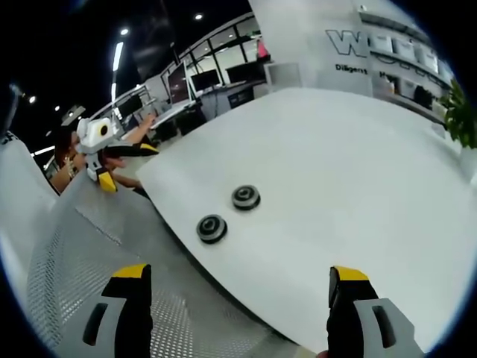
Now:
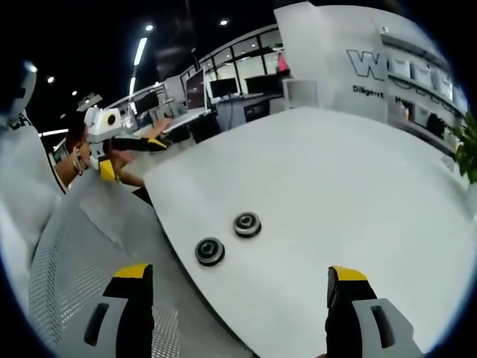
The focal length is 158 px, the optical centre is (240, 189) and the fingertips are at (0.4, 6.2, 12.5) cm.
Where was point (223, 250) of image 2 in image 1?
[225, 226]
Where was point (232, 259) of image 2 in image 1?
[235, 234]
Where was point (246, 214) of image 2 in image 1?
[244, 187]
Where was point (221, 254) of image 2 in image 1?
[223, 230]
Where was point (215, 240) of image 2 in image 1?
[216, 216]
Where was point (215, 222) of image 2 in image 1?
[213, 201]
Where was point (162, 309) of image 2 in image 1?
[167, 300]
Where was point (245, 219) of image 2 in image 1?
[243, 192]
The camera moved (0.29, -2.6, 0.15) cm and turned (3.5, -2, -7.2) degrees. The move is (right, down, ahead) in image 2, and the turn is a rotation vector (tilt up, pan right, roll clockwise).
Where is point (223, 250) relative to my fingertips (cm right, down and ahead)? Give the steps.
Same point in image 1: (225, 226)
Lens distortion: too large to triangulate
Estimated depth: about 21.0 cm
Right of the camera: about -2.4 cm
Down from the camera: about 8.7 cm
Offset = (right, down, depth) - fingertips = (-2.4, 8.7, 21.0) - (0.4, 6.2, 12.5) = (-2.8, 2.5, 8.5) cm
Would the fingertips close on that exact spot? no
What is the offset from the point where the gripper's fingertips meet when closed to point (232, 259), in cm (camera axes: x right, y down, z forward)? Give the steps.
Same point in image 1: (235, 234)
Lens distortion: too large to triangulate
Estimated depth: about 21.1 cm
Right of the camera: about -1.1 cm
Down from the camera: about 10.0 cm
Offset = (right, down, depth) - fingertips = (-1.1, 10.0, 21.1) - (0.4, 6.2, 12.5) = (-1.5, 3.8, 8.6) cm
Would the fingertips close on that exact spot? no
